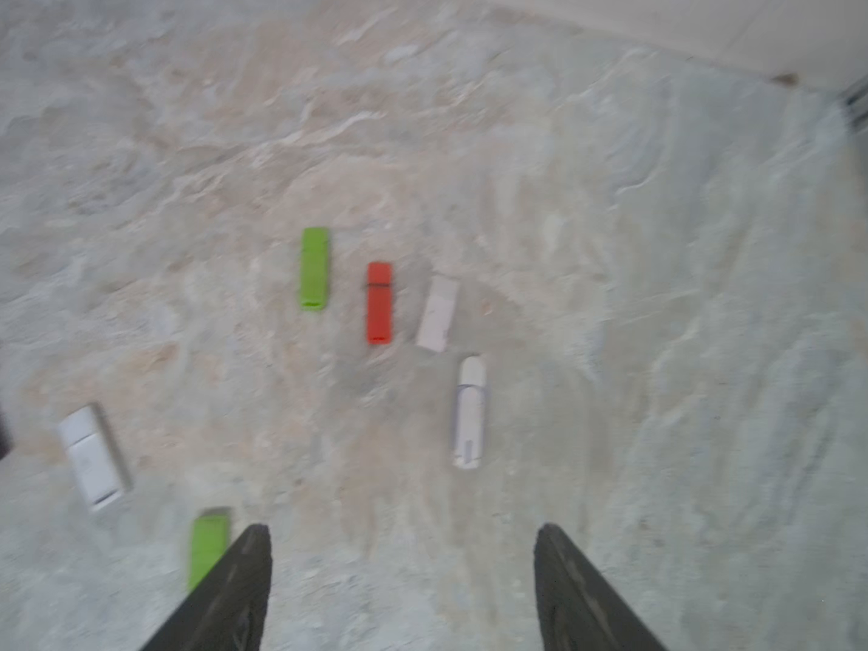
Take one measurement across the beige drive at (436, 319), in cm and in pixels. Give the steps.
True span ~ 5.2 cm
Edge pixels: (429, 349), (448, 278)
Span in the image = sqrt((448 - 429)**2 + (349 - 278)**2) = 73 px
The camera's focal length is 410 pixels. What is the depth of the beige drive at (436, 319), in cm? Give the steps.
Distance from the camera = focal length * true span / span in the image = 410 * 5.2 / 73 = 29.2 cm
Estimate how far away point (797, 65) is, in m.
0.421
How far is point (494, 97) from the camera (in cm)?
37.2
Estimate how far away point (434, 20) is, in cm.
39.7
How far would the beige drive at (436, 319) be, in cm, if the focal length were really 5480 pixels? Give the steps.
Distance from the camera = focal length * true span / span in the image = 5480 * 5.2 / 73 = 390.4 cm
